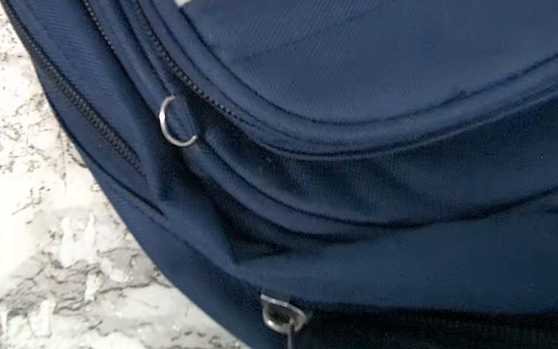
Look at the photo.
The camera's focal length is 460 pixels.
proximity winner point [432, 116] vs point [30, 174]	point [432, 116]
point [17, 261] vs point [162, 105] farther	point [17, 261]
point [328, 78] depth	10.5 cm
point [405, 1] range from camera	10.4 cm
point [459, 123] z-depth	10.4 cm
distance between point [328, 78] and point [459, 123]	3.1 cm
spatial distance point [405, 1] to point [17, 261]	15.2 cm
